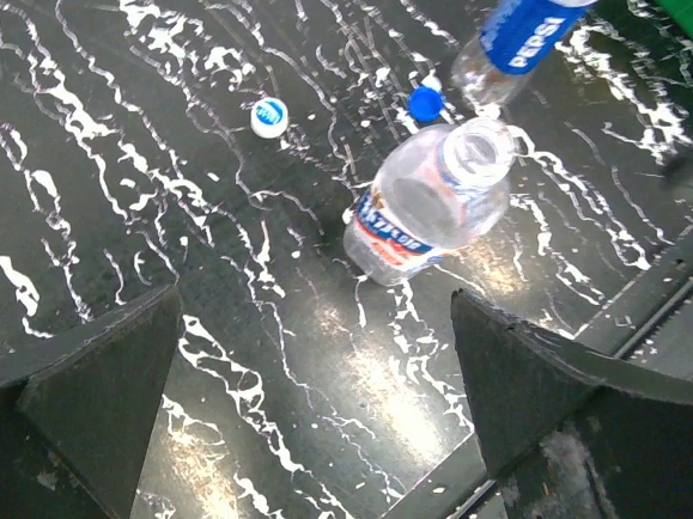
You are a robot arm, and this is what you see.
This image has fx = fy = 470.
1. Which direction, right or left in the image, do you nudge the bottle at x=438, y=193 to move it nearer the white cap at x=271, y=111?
left
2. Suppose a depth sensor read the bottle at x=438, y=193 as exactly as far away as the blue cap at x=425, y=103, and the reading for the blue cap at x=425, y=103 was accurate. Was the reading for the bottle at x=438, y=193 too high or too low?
too high
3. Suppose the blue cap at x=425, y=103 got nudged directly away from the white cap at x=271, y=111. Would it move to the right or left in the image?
right
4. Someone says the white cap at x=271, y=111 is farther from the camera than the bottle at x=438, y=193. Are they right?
yes
